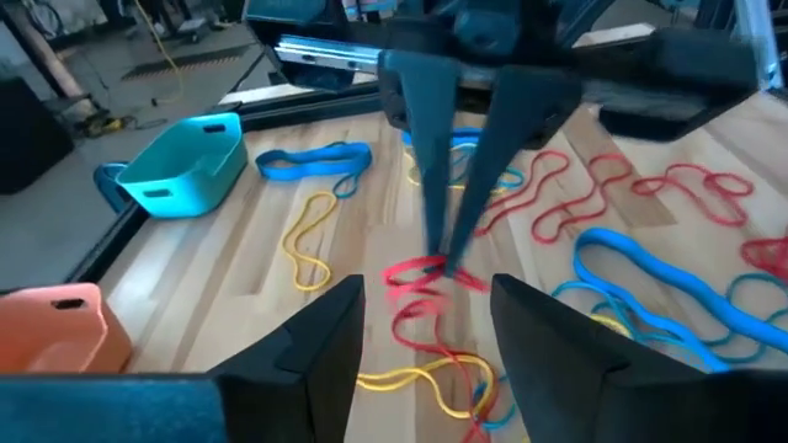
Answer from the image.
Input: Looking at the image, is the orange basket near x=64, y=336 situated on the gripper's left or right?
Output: left
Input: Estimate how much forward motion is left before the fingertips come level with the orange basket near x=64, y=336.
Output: 18.1 centimeters
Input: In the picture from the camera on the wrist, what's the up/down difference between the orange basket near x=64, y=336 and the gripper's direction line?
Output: down: 14.5 centimeters
